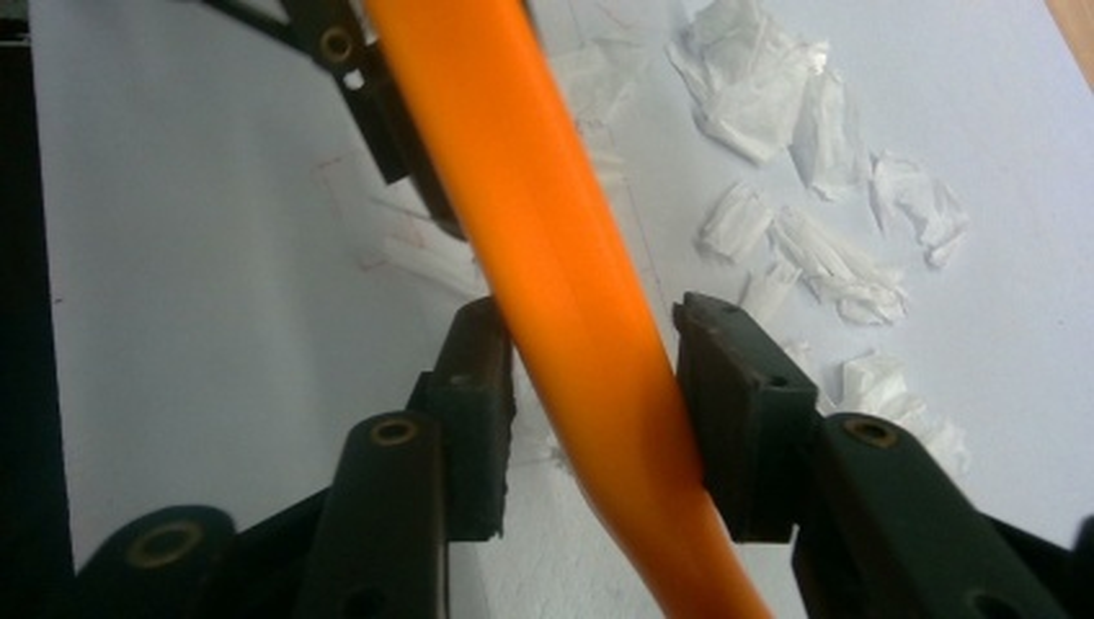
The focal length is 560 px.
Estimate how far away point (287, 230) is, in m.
0.19
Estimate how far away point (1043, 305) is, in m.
0.27
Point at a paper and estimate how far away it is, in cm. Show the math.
Location: (746, 65)
Edge pixels: (683, 38), (797, 108)
Apparent size = √((797 - 683)² + (108 - 38)²) = 134 px
Physical size ≈ 6.1 cm
Depth = focal length × physical size / apparent size = 560 × 6.1 / 134 = 25.5 cm
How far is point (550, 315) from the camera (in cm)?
8.2
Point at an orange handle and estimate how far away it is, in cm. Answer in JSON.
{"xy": [460, 50], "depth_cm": 7.6}
